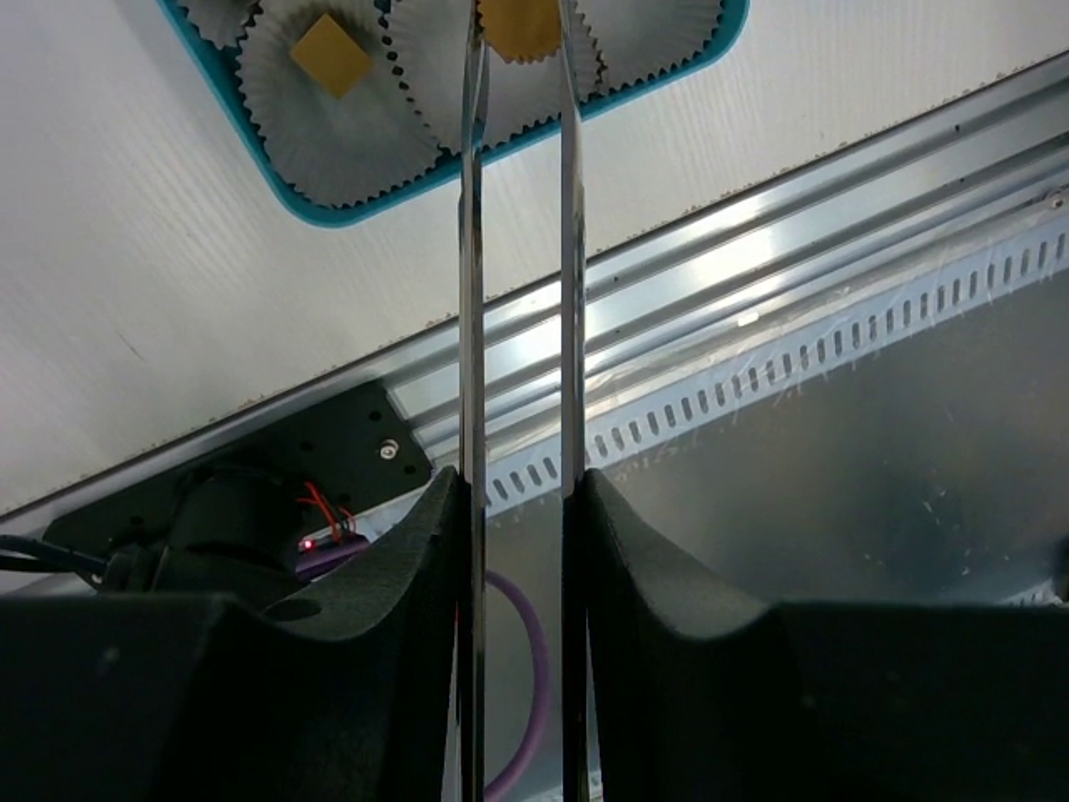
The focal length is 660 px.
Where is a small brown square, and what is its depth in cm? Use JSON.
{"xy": [328, 54], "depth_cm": 24.3}
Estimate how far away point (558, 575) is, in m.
0.448
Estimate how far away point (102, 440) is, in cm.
32.8
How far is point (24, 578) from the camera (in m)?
0.358
